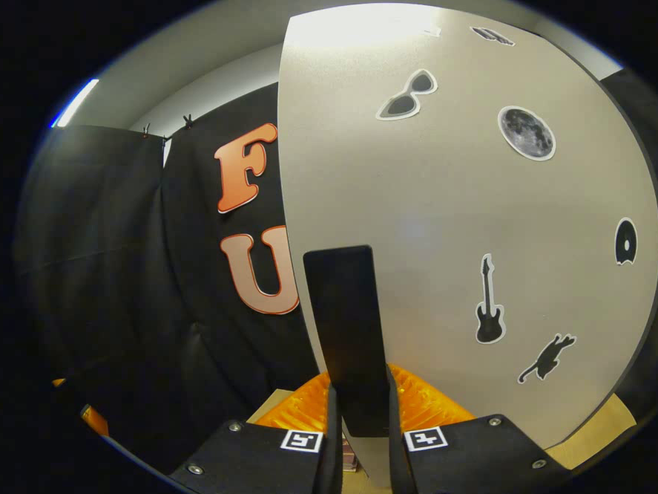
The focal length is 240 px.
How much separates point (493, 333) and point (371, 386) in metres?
0.085

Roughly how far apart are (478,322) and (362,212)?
102 mm

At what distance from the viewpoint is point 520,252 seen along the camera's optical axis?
105 mm

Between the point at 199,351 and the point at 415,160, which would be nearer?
the point at 415,160

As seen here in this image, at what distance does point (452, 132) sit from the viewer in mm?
112

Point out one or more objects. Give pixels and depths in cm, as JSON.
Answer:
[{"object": "door handle", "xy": [348, 336], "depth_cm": 10.6}]

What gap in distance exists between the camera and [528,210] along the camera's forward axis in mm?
101

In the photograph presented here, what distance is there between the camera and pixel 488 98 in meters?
0.099

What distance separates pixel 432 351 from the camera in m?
0.125

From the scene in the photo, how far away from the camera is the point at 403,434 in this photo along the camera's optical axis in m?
0.056

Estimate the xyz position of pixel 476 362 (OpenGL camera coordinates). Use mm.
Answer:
(95, -86, -117)

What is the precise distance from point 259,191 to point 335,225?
13.92 inches

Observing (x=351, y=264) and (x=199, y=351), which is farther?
(x=199, y=351)

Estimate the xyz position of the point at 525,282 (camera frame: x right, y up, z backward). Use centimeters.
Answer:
(11.7, -2.3, -10.5)

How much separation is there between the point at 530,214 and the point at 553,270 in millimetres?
44

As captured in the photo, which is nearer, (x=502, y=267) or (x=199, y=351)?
(x=502, y=267)

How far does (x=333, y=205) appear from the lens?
135 mm

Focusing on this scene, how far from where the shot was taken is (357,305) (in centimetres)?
10.4
